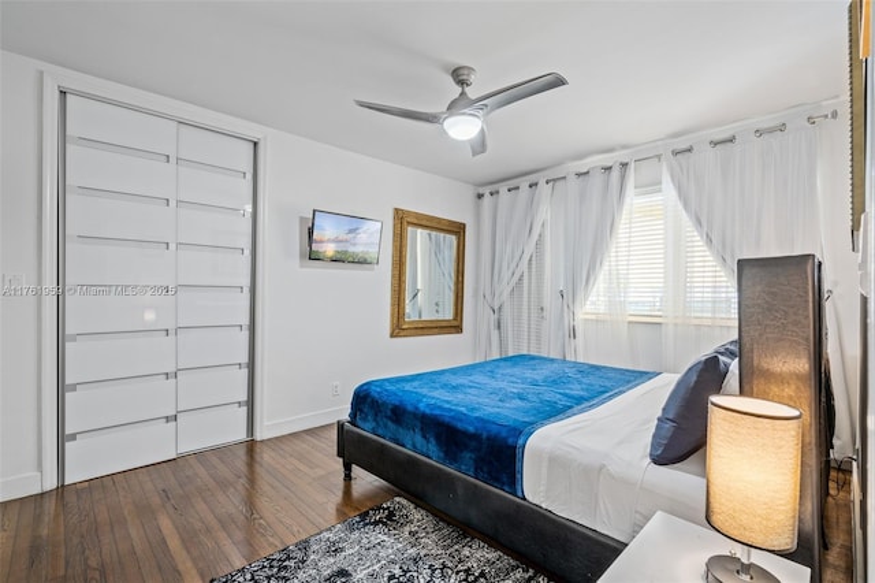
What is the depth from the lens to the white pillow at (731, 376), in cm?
161.7
